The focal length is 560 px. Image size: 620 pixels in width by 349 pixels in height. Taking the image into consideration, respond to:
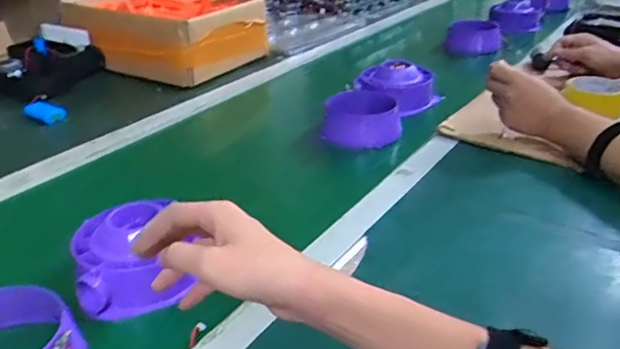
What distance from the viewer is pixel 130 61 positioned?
1112 mm

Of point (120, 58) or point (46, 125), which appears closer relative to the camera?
point (46, 125)

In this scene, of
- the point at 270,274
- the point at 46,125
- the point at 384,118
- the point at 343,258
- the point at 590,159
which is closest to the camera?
the point at 270,274

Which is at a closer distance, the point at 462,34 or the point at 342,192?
the point at 342,192

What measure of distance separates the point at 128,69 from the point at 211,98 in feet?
0.686

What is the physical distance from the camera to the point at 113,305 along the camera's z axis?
53.0 centimetres

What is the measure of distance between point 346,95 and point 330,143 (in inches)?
3.91

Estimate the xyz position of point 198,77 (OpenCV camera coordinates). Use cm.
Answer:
(-21.4, -18.5, 107.1)

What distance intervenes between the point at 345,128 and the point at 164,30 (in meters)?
0.402

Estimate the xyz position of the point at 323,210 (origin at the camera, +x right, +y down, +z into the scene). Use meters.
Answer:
(0.022, 0.056, 0.875)

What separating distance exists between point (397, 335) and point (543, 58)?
863 mm

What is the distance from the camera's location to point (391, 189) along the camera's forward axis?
28.62 inches

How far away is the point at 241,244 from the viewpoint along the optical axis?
0.381 metres

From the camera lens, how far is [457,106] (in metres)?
1.001

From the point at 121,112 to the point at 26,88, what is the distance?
168 millimetres

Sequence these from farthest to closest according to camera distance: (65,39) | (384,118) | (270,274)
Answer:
(65,39), (384,118), (270,274)

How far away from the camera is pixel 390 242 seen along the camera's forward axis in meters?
0.632

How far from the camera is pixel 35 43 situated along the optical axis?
3.659 ft

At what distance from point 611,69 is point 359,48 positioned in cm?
82.3

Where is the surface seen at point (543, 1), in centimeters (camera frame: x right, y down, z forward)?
(58.6, -43.4, 140.2)

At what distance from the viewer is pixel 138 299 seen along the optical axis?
53.2 cm

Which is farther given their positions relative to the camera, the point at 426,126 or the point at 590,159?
the point at 426,126

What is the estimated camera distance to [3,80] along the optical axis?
1.059 meters
